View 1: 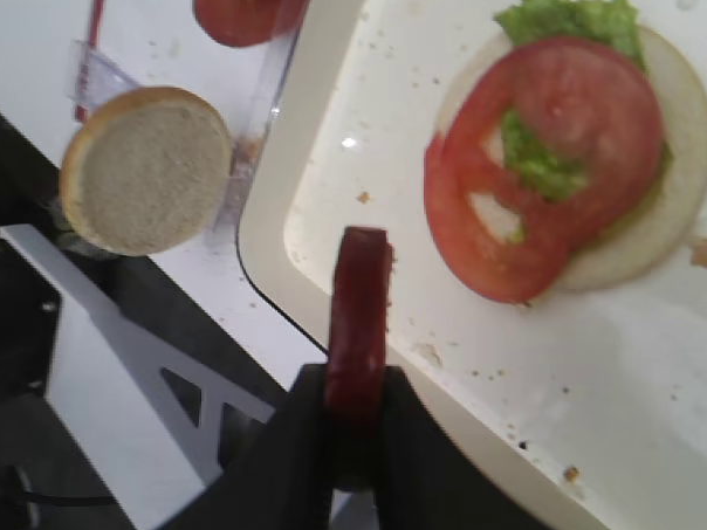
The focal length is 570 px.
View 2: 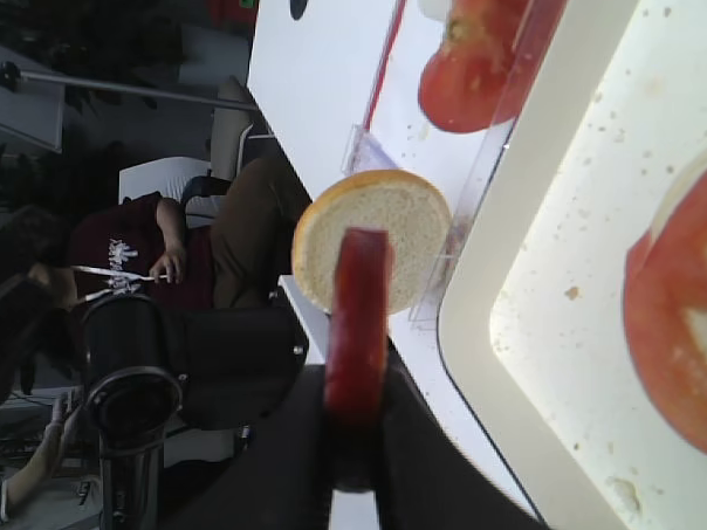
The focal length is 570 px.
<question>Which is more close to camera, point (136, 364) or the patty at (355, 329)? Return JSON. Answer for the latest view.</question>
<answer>{"answer": "patty at (355, 329)"}</answer>
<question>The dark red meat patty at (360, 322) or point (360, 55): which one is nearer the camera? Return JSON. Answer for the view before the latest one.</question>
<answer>{"answer": "dark red meat patty at (360, 322)"}</answer>
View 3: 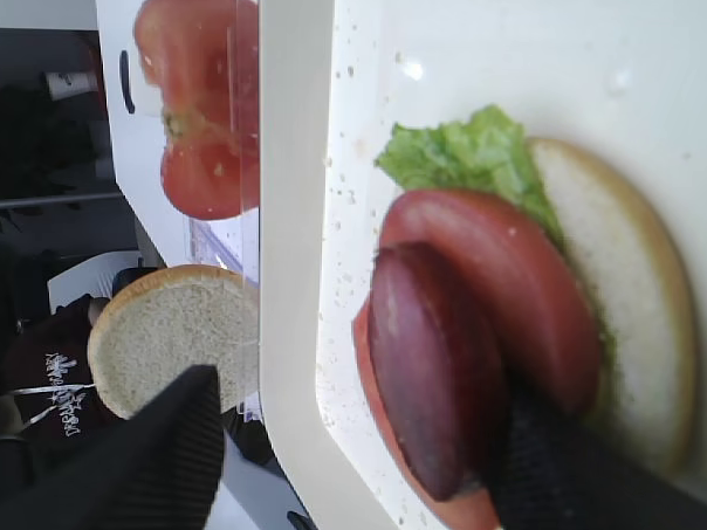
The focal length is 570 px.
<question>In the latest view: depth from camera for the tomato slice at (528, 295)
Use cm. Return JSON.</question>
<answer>{"answer_cm": 10.4}</answer>
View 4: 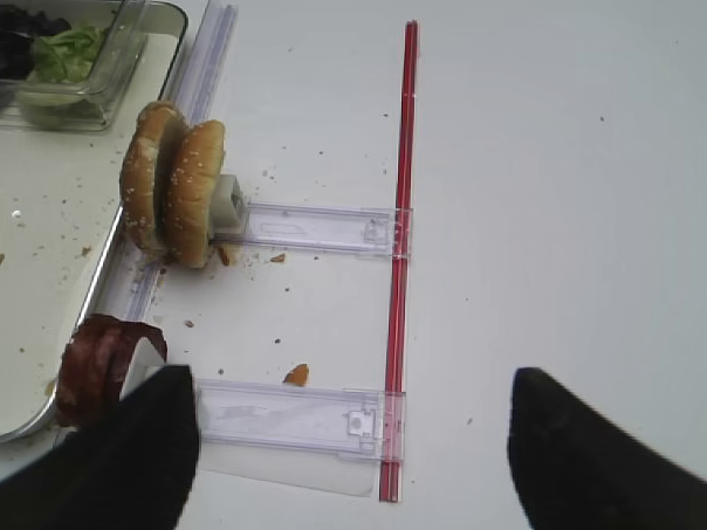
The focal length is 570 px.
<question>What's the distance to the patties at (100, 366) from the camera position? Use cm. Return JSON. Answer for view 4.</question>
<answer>{"answer_cm": 28.1}</answer>
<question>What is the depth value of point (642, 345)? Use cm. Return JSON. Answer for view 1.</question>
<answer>{"answer_cm": 20.5}</answer>
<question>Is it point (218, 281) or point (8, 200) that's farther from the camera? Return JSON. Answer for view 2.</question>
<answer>{"answer": "point (8, 200)"}</answer>
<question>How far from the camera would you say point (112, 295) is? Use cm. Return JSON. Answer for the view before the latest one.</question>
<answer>{"answer_cm": 180.9}</answer>
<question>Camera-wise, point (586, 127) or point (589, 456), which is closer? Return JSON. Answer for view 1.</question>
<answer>{"answer": "point (586, 127)"}</answer>
